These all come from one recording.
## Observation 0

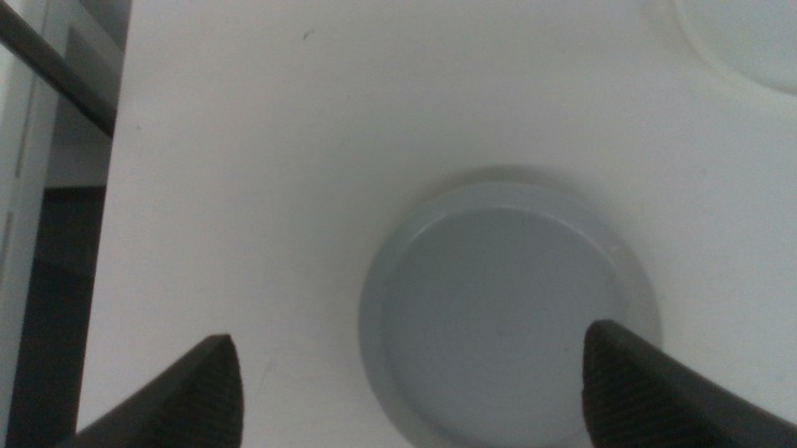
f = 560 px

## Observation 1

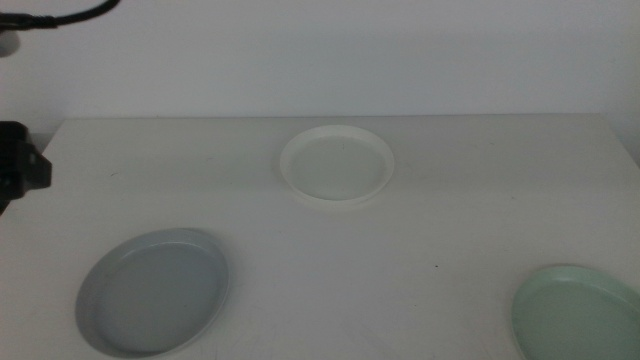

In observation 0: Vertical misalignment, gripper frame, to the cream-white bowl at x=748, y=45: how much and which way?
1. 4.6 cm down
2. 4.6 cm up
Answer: 2
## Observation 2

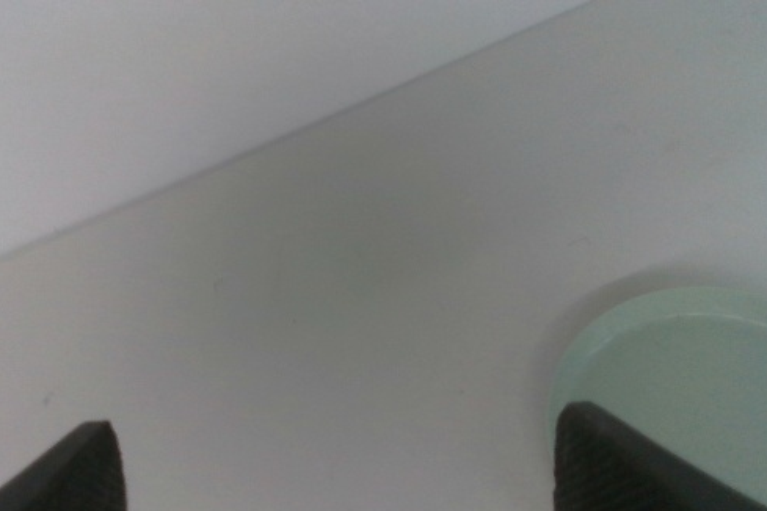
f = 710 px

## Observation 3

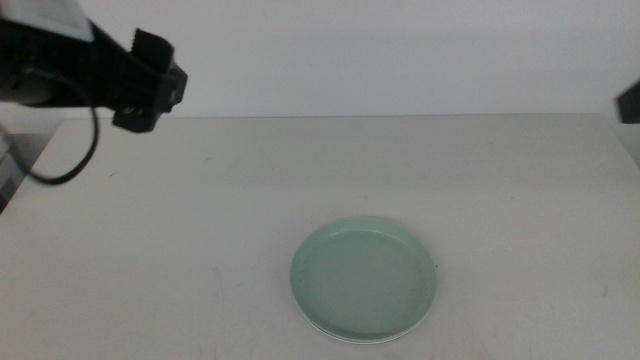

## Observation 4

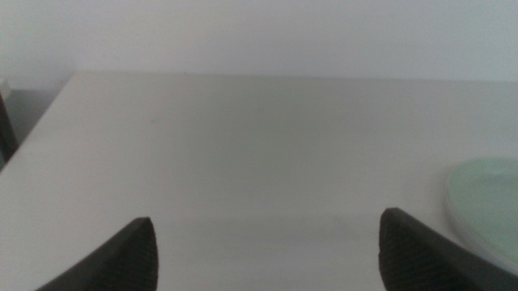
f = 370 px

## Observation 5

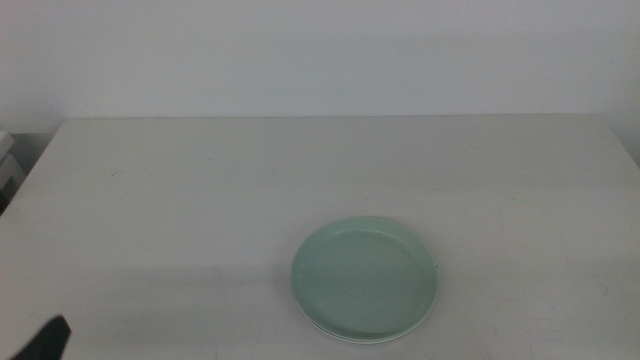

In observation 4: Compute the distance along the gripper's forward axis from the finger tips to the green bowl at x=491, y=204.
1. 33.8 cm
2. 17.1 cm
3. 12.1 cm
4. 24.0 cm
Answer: 4
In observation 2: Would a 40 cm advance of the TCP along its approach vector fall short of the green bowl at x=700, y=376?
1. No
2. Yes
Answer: 1
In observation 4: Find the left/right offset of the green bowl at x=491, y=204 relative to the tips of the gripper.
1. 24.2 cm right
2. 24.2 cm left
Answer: 1
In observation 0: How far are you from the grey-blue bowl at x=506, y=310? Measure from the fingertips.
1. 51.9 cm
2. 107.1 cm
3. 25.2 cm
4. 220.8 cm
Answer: 3
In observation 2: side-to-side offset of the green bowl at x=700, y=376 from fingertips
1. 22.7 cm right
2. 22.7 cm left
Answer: 1
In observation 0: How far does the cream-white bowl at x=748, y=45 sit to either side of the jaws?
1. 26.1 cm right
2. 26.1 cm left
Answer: 1
